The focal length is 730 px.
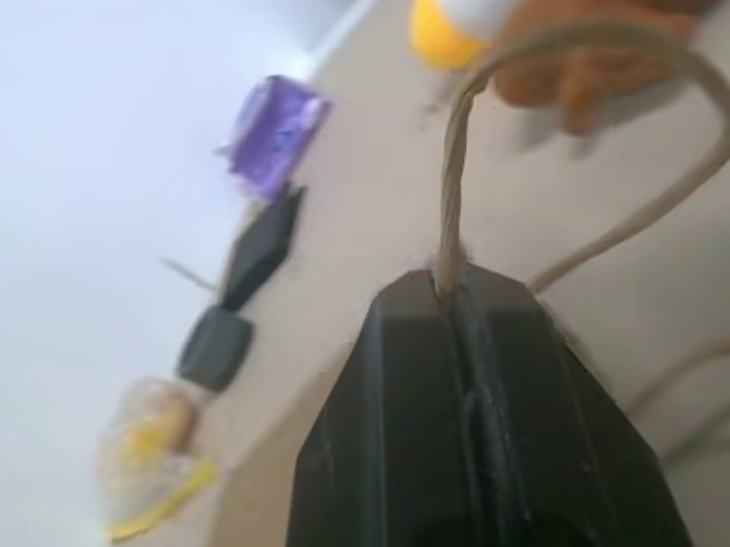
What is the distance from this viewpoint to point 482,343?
0.236 ft

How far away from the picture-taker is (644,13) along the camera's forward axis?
27.0 cm

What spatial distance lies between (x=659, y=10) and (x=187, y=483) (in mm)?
421

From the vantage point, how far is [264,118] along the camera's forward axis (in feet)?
2.415

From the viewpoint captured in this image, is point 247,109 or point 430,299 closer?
point 430,299

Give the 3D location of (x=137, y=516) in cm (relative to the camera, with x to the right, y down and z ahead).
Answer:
(-17.4, 18.6, 55.9)

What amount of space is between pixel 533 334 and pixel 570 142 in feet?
0.823

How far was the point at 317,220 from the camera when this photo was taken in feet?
1.909

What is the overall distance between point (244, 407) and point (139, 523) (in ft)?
0.464

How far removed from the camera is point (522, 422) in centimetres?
6.3

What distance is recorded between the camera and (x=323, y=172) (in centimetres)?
63.4

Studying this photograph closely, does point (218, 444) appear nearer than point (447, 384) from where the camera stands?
No

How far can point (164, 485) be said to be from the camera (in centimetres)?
52.6

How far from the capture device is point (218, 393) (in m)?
0.579

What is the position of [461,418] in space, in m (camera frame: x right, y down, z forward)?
(0.009, 0.013, 0.066)
